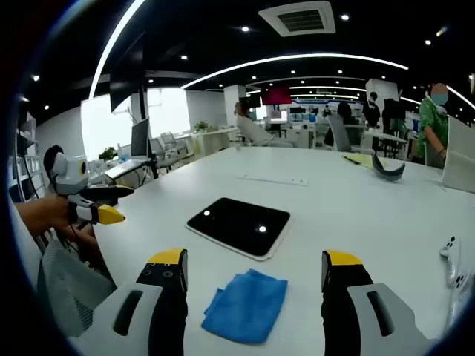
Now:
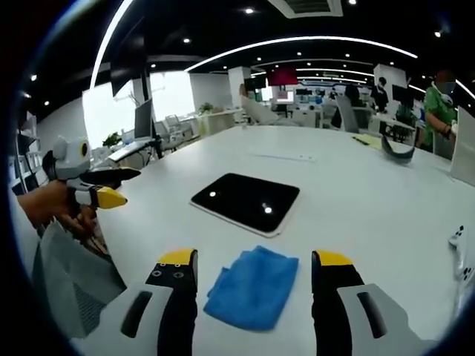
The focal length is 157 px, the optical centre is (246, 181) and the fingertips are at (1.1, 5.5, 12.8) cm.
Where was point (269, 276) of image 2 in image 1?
[261, 296]
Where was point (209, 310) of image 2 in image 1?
[206, 326]
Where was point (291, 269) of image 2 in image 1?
[280, 291]
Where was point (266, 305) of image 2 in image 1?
[257, 322]
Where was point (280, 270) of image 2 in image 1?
[271, 291]
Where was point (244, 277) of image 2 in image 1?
[237, 297]
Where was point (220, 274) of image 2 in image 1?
[216, 294]
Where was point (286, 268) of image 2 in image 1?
[276, 290]
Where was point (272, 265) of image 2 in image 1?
[263, 286]
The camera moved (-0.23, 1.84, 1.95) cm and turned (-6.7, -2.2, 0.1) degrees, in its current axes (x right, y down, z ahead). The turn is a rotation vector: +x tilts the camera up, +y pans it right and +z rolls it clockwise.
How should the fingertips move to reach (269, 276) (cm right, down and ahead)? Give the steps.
In image 1: (261, 296)
Lens distortion: too large to triangulate
Depth by eye ≈ 18.0 cm
Right of the camera ≈ 3.1 cm
Down from the camera ≈ 12.6 cm
Offset = (right, down, depth) − fingertips = (3.1, 12.6, 18.0) − (1.1, 5.5, 12.8) = (2.0, 7.1, 5.2) cm
Is that point where the fingertips would close? no
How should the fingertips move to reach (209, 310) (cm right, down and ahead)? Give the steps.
In image 1: (206, 326)
Lens distortion: too large to triangulate
Depth by eye ≈ 13.7 cm
Right of the camera ≈ -4.4 cm
Down from the camera ≈ 15.5 cm
Offset = (right, down, depth) − fingertips = (-4.4, 15.5, 13.7) − (1.1, 5.5, 12.8) = (-5.5, 10.0, 0.9) cm
Is that point where the fingertips would close? no
